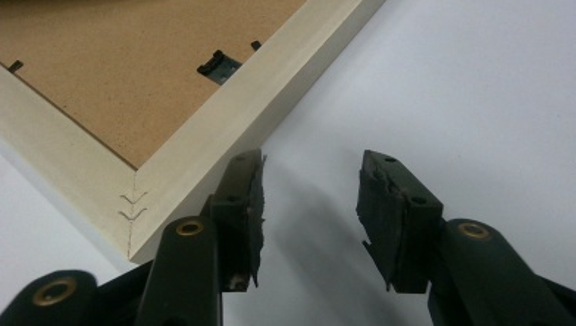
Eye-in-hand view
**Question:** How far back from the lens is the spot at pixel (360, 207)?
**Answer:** 4.1 in

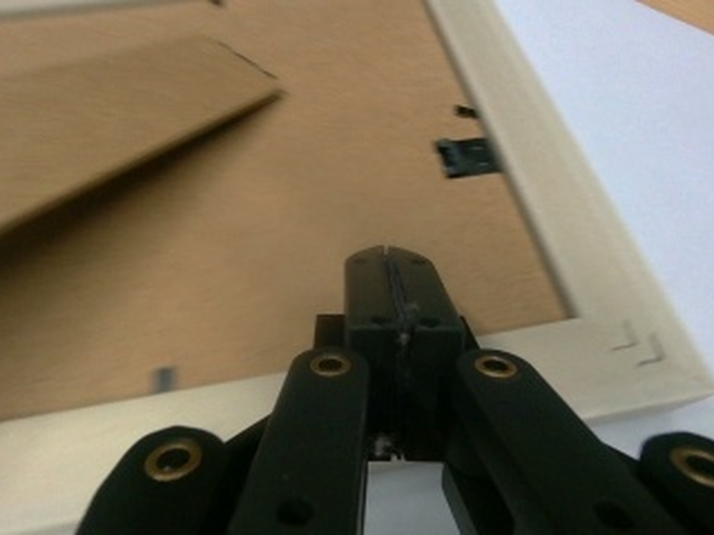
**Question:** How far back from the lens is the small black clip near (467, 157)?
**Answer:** 6.5 in

